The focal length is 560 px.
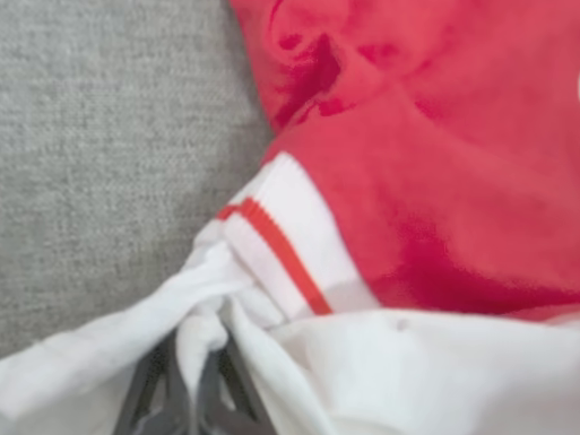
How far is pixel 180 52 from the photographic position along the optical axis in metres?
0.101

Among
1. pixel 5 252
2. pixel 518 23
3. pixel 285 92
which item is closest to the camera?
pixel 5 252

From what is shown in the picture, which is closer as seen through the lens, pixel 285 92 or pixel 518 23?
pixel 285 92

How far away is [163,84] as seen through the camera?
99 millimetres

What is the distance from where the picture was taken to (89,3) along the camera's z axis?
0.311 feet

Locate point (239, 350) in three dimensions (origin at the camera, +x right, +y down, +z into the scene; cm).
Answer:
(-0.8, 2.2, 8.9)

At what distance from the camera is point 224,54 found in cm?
10.4

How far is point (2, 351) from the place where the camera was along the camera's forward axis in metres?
0.085

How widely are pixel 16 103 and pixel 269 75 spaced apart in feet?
0.150

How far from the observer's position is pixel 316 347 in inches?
3.81

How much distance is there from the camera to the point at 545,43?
141mm

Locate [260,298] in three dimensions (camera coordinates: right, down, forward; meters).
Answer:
(-0.005, 0.014, 0.098)

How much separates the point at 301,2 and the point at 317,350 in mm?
64

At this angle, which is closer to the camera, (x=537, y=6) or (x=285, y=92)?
(x=285, y=92)

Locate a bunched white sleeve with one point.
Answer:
[61, 428]

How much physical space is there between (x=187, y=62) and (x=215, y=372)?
0.055m

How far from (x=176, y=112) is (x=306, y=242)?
1.31 inches

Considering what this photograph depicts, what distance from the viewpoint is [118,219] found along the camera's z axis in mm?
94
